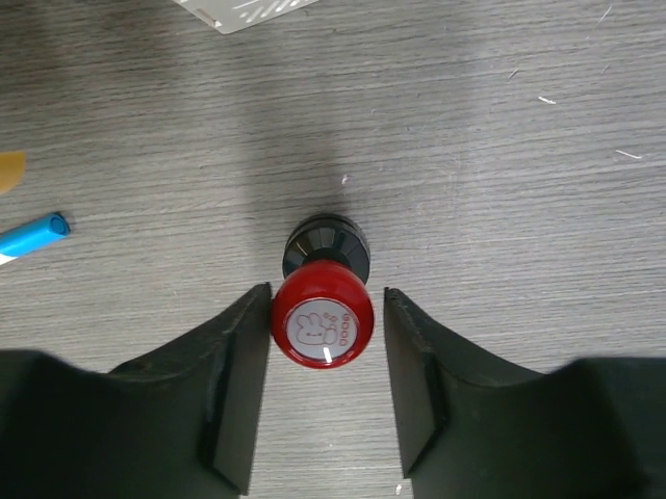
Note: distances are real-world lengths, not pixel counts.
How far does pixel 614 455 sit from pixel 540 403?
0.034ft

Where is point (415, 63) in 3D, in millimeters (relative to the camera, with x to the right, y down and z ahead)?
(35, -80, 175)

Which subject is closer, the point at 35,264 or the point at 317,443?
the point at 35,264

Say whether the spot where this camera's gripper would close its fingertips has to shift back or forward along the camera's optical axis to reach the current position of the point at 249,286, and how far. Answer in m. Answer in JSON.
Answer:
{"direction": "forward", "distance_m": 0.060}

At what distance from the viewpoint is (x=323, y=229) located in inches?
6.93

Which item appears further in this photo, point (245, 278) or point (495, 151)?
point (245, 278)

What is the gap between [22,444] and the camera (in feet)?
0.119

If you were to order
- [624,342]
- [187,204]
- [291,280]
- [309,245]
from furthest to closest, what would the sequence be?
[624,342] > [187,204] > [309,245] > [291,280]

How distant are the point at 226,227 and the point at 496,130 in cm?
13.4

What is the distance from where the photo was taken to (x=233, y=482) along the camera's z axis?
0.313ft

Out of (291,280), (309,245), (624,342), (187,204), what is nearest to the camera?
(291,280)

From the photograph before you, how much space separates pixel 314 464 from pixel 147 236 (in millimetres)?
165

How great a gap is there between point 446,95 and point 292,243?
9.4cm

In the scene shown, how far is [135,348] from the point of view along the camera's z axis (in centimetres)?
22.2

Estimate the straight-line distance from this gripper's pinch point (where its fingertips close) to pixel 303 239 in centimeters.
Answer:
3.5

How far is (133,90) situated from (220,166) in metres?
0.049

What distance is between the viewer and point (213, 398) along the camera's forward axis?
80 mm

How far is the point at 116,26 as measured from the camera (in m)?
0.172

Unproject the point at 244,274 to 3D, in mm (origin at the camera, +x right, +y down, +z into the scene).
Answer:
(-46, 13, 207)

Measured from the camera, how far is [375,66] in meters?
0.176

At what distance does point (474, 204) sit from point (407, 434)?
121mm

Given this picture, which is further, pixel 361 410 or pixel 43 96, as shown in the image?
pixel 361 410

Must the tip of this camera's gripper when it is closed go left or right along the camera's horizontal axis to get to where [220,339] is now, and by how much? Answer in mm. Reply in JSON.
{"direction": "left", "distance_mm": 23}

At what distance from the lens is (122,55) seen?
0.176 meters

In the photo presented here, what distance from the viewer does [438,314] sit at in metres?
0.213

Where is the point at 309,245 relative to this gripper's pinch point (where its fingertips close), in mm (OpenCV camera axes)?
(-8, -19, 22)

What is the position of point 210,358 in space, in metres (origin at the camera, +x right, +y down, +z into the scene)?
(-0.025, 0.022, 0.082)
